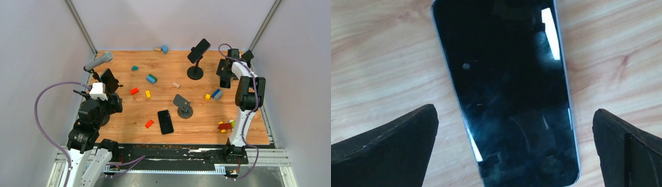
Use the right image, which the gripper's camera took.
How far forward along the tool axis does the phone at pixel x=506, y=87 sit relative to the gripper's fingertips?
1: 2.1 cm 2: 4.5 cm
1
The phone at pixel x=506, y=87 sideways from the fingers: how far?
left by 0.5 cm
